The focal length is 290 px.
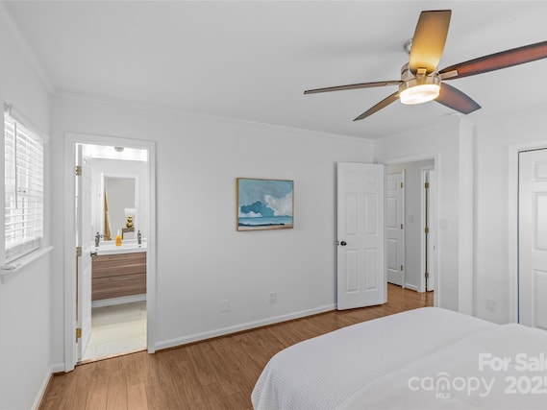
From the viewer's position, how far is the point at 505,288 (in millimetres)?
3108

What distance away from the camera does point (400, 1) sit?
1.38 metres

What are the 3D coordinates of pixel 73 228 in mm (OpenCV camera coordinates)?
(-1742, 201, 2512)

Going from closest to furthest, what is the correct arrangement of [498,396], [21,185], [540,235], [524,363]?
[498,396] < [524,363] < [21,185] < [540,235]

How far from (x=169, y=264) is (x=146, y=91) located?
1.63m

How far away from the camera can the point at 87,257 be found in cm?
298

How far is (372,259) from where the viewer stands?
13.6ft

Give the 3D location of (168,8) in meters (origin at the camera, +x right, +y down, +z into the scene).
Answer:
(-0.52, -0.98, 1.44)

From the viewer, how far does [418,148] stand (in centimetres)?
368

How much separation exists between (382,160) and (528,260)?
2001mm

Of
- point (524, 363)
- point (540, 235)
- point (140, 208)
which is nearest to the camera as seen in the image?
point (524, 363)

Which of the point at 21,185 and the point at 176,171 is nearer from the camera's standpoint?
the point at 21,185

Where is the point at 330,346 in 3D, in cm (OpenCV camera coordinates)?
(31, 77, 158)

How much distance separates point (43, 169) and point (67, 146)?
1.12 ft

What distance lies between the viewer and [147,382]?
2351 millimetres

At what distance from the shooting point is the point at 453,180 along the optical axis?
10.8 feet

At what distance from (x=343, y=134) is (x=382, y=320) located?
8.76 feet

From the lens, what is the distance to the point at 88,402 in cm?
211

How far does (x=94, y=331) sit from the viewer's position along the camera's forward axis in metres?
3.30

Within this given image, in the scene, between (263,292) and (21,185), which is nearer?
(21,185)

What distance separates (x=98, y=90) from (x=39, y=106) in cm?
46

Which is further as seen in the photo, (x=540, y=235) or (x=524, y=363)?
(x=540, y=235)

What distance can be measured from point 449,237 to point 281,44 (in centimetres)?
283
